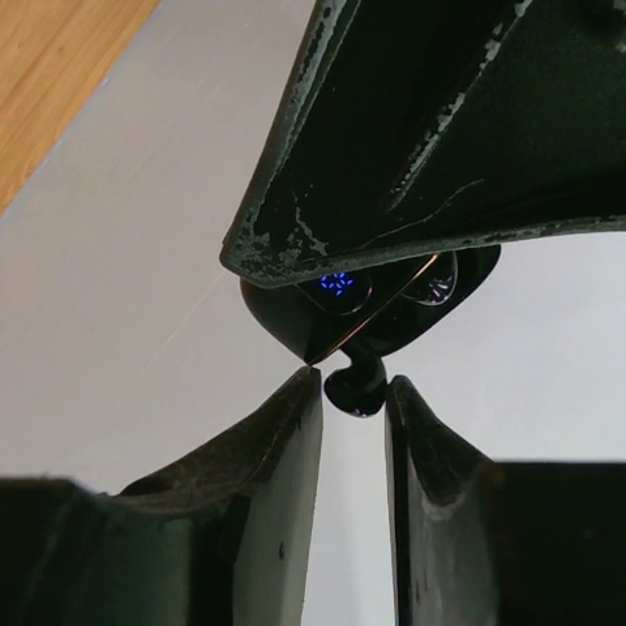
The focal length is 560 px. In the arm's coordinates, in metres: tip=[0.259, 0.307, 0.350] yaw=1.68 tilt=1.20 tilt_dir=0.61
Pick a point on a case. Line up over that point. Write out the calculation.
Case: pixel (374, 313)
Going straight down, the gripper lands: left of the image
Gap right in the image ≈ 0.022 m
Gap up in the image ≈ 0.018 m
Image right, in the arm's axes = (cos(yaw), sin(yaw)) = (cos(1.68), sin(1.68)) = (-0.109, 0.994)
Image up, in the arm's axes = (-sin(yaw), cos(yaw)) = (-0.994, -0.109)
Move = gap right · image right + gap up · image up = 0.022 · (-0.109, 0.994) + 0.018 · (-0.994, -0.109) = (-0.020, 0.020) m
Goal = tip + move = (0.259, 0.307) + (-0.020, 0.020) = (0.239, 0.327) m
Distance to move = √((-0.020)² + 0.020²) = 0.028 m
Lined up before the move (within 0.02 m)? 0.028 ≥ 0.02, so no
